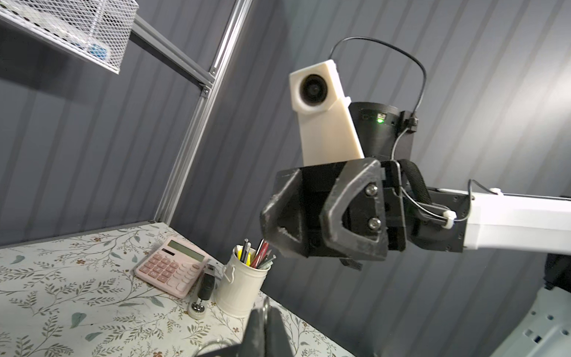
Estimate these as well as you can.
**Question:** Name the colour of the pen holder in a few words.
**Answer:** White or off-white

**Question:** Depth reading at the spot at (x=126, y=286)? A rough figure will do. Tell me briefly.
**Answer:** Looks like 46 cm.

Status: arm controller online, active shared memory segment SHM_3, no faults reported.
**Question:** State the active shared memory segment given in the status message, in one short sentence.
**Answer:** The active shared memory segment is SHM_3.

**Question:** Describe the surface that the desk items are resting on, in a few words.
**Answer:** White cover with leafy print

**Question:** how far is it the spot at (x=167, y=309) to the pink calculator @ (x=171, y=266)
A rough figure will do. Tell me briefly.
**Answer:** That's roughly 11 cm.

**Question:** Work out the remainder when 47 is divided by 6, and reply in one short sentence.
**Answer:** The remainder is 5.

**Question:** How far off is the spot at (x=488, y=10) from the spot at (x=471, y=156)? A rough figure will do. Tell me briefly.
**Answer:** They're about 32 cm apart.

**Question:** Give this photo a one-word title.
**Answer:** Robotics

